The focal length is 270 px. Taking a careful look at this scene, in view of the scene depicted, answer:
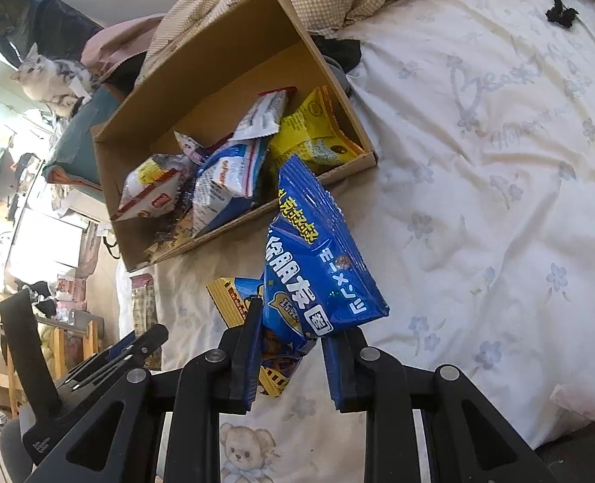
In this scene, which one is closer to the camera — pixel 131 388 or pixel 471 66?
pixel 131 388

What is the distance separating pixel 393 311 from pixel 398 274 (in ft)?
0.094

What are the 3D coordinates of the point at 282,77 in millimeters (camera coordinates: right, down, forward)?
(-16, -186, 258)

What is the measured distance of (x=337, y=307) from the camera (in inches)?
3.31

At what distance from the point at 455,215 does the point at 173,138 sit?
352 mm

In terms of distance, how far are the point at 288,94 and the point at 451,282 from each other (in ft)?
0.783

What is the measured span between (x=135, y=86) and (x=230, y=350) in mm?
964

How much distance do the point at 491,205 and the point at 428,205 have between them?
54mm

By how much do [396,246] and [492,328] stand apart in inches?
4.01

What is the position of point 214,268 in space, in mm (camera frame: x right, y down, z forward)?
(-97, 31, 297)

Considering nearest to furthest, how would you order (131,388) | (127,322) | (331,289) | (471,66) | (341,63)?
(131,388) < (331,289) < (471,66) < (341,63) < (127,322)

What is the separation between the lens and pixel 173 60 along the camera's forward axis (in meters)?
0.196

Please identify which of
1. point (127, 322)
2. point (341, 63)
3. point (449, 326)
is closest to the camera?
point (449, 326)

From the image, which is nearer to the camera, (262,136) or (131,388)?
(131,388)

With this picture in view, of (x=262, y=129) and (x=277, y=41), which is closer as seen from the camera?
(x=262, y=129)

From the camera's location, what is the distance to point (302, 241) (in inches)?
3.59

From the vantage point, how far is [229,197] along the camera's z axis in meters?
0.207

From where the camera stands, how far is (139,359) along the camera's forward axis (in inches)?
5.85

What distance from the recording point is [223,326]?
0.862ft

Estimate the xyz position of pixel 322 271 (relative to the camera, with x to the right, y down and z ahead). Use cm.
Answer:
(0.8, 1.0, 8.7)

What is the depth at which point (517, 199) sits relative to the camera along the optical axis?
15.1cm

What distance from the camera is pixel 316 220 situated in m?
0.092

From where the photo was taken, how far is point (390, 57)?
0.828ft
